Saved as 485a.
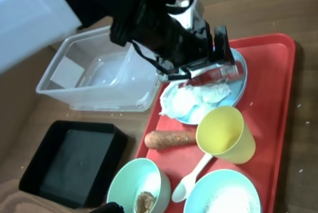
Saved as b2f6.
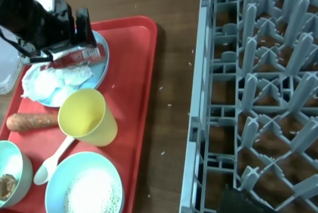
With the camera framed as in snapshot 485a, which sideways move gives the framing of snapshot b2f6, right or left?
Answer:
right
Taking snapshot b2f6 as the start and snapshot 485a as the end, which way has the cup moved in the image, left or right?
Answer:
right
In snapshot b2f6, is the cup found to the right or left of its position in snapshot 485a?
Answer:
left
